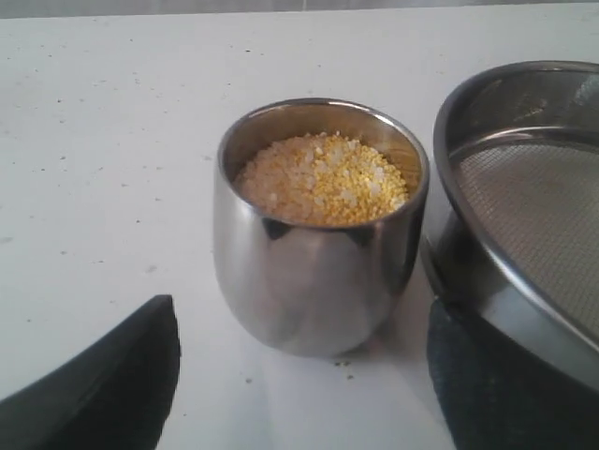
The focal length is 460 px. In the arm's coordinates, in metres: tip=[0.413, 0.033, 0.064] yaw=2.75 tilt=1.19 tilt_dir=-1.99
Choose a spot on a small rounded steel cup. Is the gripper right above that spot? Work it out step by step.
Small rounded steel cup: at (314, 272)
Where the gripper would land: (290, 429)
Gap right in the image ≈ 0.005 m
Gap up in the image ≈ 0.026 m
Image right, in the arm's axes = (cos(yaw), sin(yaw)) = (cos(2.75), sin(2.75)) = (-0.924, 0.382)
Image up, in the arm's axes = (-sin(yaw), cos(yaw)) = (-0.382, -0.924)
Move = gap right · image right + gap up · image up = 0.005 · (-0.924, 0.382) + 0.026 · (-0.382, -0.924) = (-0.015, -0.022) m
New position = tip + move = (0.413, 0.033) + (-0.015, -0.022) = (0.398, 0.011) m
Distance to move = √((-0.015)² + (-0.022)²) = 0.027 m
Lined up (within 0.02 m)? 0.027 ≥ 0.02, so no
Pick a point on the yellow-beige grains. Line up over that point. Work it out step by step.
Yellow-beige grains: at (323, 178)
Where the gripper would land: (290, 429)
Gap right in the image ≈ 0.009 m
Gap up in the image ≈ 0.068 m
Image right, in the arm's axes = (cos(yaw), sin(yaw)) = (cos(2.75), sin(2.75)) = (-0.924, 0.382)
Image up, in the arm's axes = (-sin(yaw), cos(yaw)) = (-0.382, -0.924)
Move = gap right · image right + gap up · image up = 0.009 · (-0.924, 0.382) + 0.068 · (-0.382, -0.924) = (-0.034, -0.059) m
New position = tip + move = (0.413, 0.033) + (-0.034, -0.059) = (0.379, -0.026) m
Distance to move = √((-0.034)² + (-0.059)²) = 0.068 m
Lined up before the move (within 0.02 m)? 0.068 ≥ 0.02, so no
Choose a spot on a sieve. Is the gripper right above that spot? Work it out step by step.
Sieve: at (524, 206)
Where the gripper would land: (290, 429)
Gap right in the image ≈ 0.112 m
Gap up in the image ≈ 0.100 m
Image right, in the arm's axes = (cos(yaw), sin(yaw)) = (cos(2.75), sin(2.75)) = (-0.924, 0.382)
Image up, in the arm's axes = (-sin(yaw), cos(yaw)) = (-0.382, -0.924)
Move = gap right · image right + gap up · image up = 0.112 · (-0.924, 0.382) + 0.100 · (-0.382, -0.924) = (-0.142, -0.050) m
New position = tip + move = (0.413, 0.033) + (-0.142, -0.050) = (0.271, -0.017) m
Distance to move = √((-0.142)² + (-0.050)²) = 0.151 m
Lined up (within 0.02 m)? 0.151 ≥ 0.02, so no
